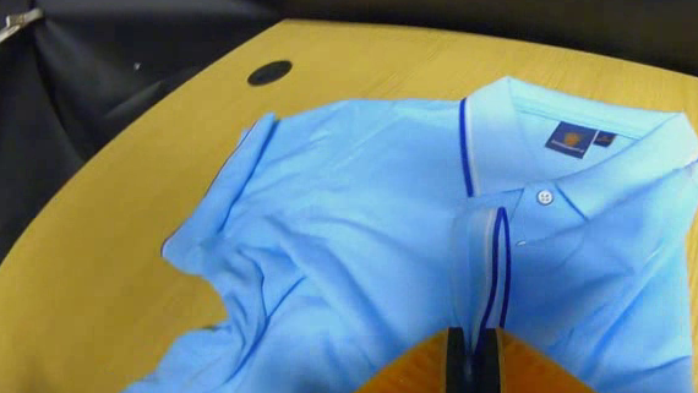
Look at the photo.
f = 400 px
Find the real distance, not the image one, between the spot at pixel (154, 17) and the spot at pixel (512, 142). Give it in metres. 0.568
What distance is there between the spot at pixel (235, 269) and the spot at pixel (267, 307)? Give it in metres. 0.036
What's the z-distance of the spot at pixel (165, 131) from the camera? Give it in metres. 0.398
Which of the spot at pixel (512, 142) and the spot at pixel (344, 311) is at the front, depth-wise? spot at pixel (344, 311)
